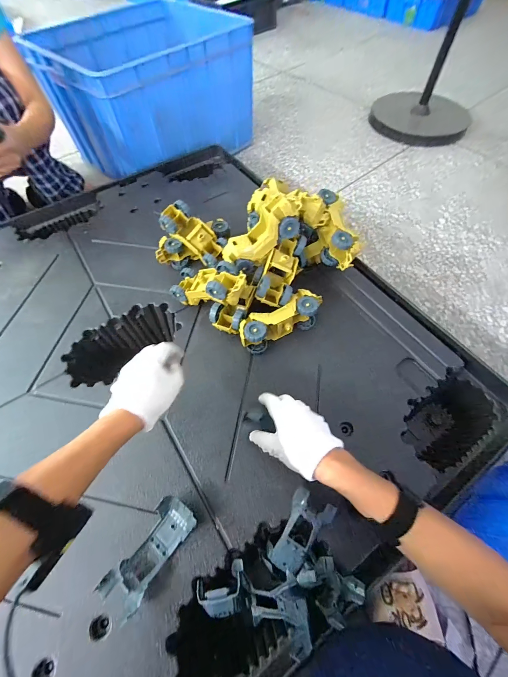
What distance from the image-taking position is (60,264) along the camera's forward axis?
0.62 m

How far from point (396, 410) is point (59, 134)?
1495mm

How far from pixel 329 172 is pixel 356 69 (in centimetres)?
84.6

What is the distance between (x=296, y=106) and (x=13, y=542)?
1638 mm

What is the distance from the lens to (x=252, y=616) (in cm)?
38.2

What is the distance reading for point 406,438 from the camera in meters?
0.43

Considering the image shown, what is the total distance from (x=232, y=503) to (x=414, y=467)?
291 millimetres

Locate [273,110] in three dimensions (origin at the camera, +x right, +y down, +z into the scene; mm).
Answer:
(89, -1046, 1211)

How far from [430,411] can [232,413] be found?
0.43 m

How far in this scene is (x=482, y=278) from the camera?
717 mm

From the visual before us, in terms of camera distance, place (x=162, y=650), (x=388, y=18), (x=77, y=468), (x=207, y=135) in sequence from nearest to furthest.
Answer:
(x=77, y=468) < (x=162, y=650) < (x=207, y=135) < (x=388, y=18)

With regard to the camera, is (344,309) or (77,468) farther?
(344,309)

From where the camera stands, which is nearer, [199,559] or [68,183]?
[199,559]

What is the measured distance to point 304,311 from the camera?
0.49 m

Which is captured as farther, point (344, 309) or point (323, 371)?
point (344, 309)

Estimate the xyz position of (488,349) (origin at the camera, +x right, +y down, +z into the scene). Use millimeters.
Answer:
(559, 27, 630)

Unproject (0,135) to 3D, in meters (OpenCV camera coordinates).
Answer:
(-0.453, -0.363, 0.471)

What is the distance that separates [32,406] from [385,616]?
0.66m

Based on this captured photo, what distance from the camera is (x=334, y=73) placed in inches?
53.65

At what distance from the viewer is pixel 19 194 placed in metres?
0.91

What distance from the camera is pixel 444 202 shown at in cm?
86.6

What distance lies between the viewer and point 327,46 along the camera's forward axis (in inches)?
59.09

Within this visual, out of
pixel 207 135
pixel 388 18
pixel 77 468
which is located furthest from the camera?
pixel 388 18
